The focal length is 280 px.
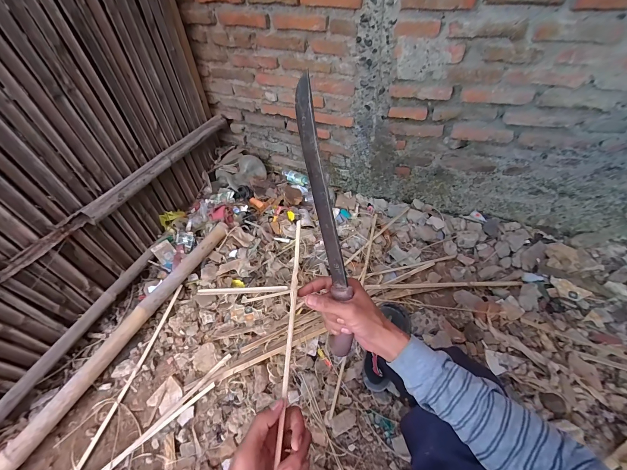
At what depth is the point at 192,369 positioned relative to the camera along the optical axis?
947mm

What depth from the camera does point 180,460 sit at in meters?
0.794

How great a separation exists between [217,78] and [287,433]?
1.494 metres

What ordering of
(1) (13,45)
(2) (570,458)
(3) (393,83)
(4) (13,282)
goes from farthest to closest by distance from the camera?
(3) (393,83) → (4) (13,282) → (1) (13,45) → (2) (570,458)

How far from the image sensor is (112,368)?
976mm

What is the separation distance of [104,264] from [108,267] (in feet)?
0.071

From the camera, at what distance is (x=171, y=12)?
1105 mm

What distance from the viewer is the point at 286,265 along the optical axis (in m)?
1.165

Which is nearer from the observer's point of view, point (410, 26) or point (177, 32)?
point (410, 26)

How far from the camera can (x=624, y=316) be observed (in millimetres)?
1022

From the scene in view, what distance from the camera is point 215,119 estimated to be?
1403 mm

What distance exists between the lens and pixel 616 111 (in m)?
0.965

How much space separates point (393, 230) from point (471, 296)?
1.430 ft

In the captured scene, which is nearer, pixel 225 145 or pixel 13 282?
pixel 13 282

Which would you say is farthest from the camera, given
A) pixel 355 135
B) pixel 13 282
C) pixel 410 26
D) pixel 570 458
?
pixel 355 135

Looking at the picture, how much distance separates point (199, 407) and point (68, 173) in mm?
850

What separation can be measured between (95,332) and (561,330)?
1712mm

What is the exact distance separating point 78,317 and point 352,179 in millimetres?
1257

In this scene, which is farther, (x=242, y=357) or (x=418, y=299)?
(x=418, y=299)

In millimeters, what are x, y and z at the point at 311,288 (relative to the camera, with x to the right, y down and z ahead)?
(-4, 79, 415)

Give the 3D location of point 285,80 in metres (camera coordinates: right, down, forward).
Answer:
(-0.120, -0.665, 1.200)

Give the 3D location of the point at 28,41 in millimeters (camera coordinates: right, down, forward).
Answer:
(-754, -513, 738)

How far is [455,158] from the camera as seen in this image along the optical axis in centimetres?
120.8
